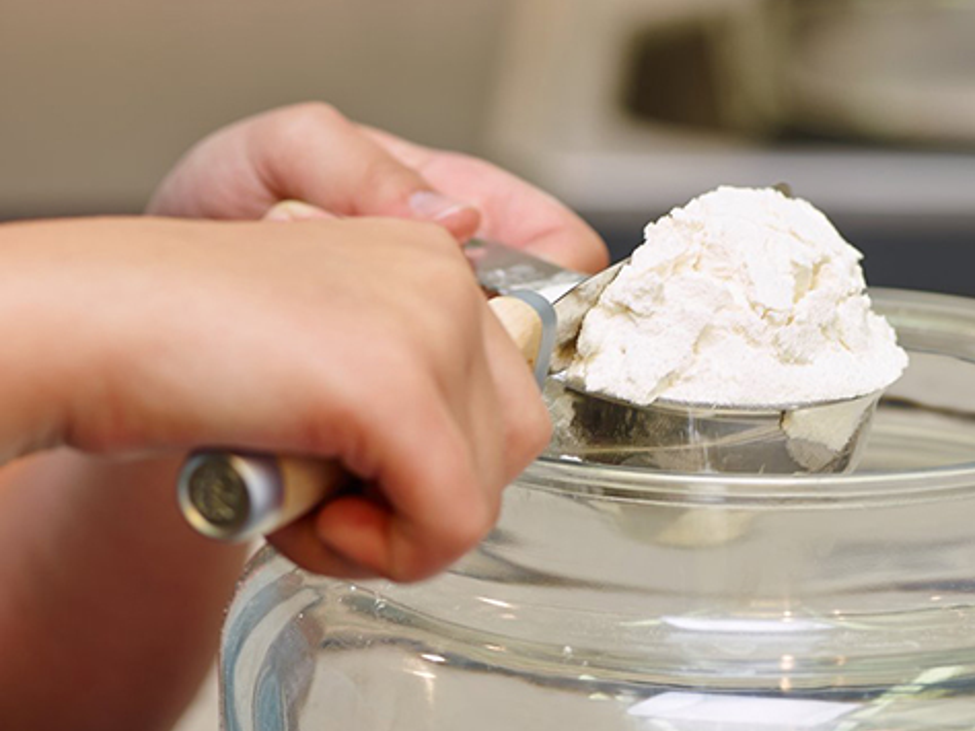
Distance (the metal scoop near (579, 414), the jar rim near (916, 480)):
9.1 cm
larger camera distance the wooden handle near (309, 478) or the metal scoop near (579, 414):
the metal scoop
the jar rim near (916, 480) range from camera:
58.2 cm
